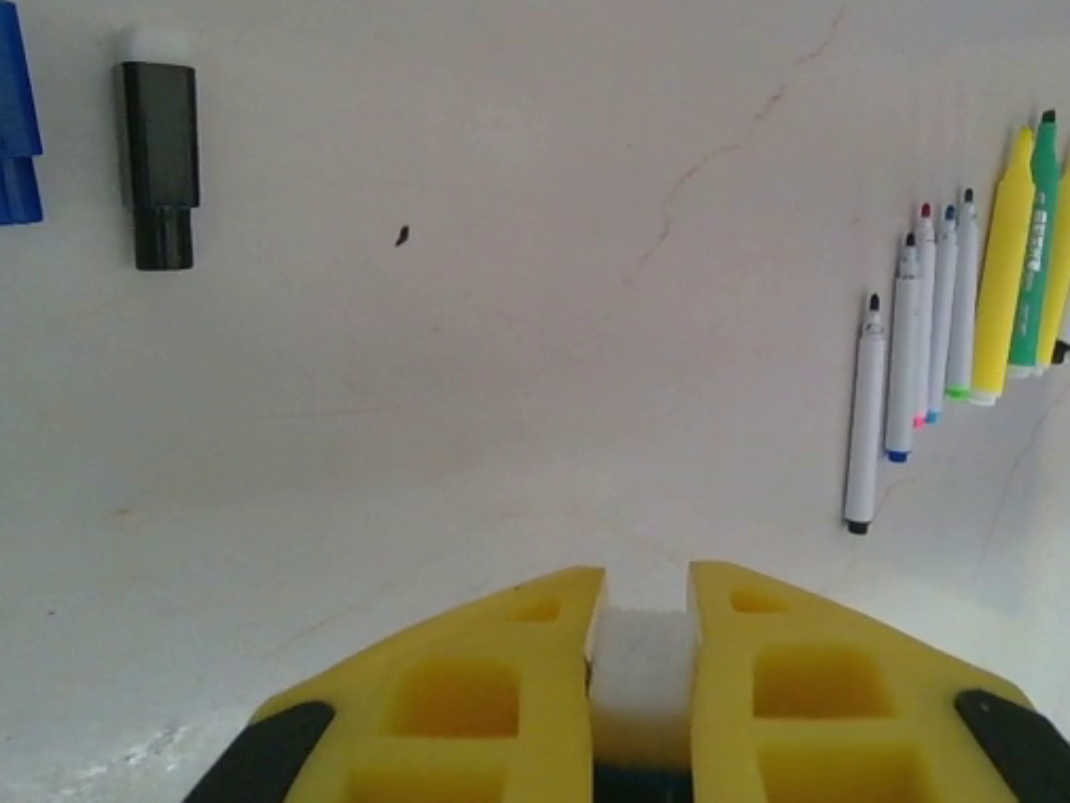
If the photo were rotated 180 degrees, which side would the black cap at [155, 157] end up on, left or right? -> Right.
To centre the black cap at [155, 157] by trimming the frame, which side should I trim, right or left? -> Right.
